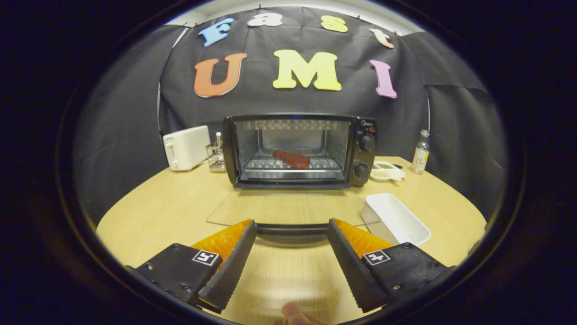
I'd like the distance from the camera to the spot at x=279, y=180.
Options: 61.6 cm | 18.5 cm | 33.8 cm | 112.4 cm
33.8 cm
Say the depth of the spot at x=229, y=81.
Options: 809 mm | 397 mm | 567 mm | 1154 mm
567 mm
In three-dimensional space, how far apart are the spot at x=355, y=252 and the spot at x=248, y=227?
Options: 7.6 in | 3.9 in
3.9 in
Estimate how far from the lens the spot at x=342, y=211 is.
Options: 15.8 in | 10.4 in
10.4 in
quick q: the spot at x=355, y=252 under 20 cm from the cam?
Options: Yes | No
Yes
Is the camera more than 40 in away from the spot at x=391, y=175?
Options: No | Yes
No
